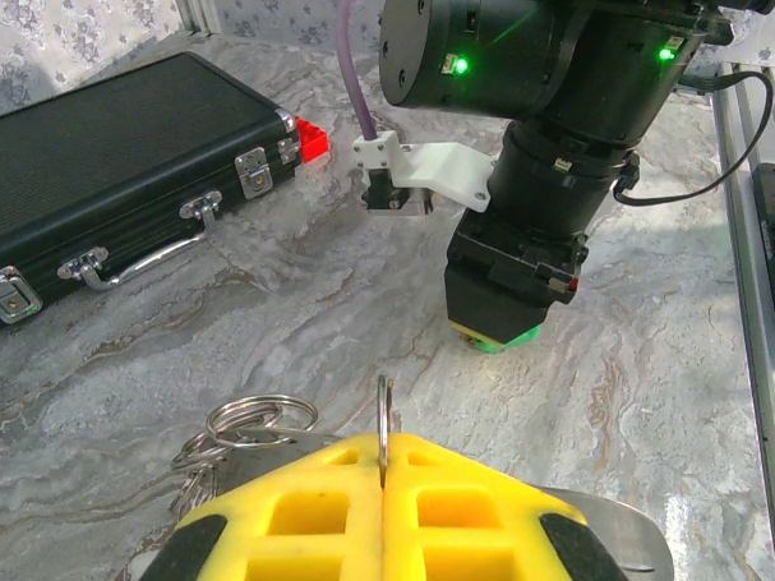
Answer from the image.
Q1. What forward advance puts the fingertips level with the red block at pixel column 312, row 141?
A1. 0.417 m

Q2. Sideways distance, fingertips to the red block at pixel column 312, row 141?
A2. left: 0.064 m

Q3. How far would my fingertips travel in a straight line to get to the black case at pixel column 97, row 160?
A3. 0.381 m

